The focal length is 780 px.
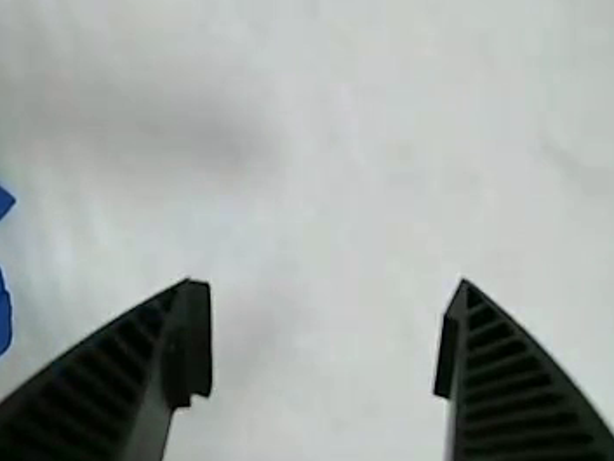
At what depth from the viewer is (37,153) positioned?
155 millimetres

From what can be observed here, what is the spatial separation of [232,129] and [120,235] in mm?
34

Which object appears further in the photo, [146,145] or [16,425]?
[146,145]

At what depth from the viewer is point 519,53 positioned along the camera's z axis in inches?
6.04

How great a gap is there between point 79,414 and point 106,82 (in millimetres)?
74

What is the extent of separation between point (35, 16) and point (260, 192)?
56 mm

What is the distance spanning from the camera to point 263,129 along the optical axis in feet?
0.513

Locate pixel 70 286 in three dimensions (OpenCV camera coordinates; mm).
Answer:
(-52, 12, 169)

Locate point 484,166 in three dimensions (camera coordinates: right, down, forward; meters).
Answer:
(0.036, -0.013, 0.163)

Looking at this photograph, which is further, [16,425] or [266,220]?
[266,220]

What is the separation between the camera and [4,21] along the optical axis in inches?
5.65

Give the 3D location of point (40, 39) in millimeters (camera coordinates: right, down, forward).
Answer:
(-51, -37, 146)

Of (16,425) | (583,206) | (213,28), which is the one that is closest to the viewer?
(16,425)

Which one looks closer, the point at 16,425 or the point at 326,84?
the point at 16,425

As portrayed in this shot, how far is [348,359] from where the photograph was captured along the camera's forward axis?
182 millimetres

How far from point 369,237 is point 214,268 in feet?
0.111

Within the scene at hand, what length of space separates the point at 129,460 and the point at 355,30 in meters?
0.090

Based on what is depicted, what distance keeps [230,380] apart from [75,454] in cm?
9.1

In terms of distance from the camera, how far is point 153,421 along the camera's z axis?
10.8cm

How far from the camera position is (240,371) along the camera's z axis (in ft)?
0.595

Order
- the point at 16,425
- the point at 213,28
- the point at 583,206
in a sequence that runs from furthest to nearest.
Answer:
the point at 583,206 → the point at 213,28 → the point at 16,425

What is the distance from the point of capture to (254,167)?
16.0cm

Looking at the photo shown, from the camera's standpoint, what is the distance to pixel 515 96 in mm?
157
